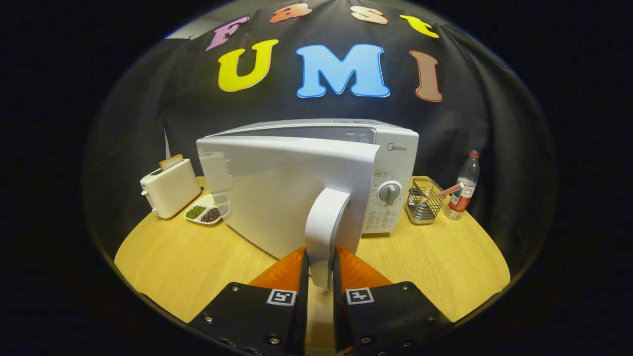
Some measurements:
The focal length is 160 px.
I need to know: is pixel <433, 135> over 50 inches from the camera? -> nope
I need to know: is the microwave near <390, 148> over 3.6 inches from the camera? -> yep
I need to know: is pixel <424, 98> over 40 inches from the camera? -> nope
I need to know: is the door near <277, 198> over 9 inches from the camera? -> nope
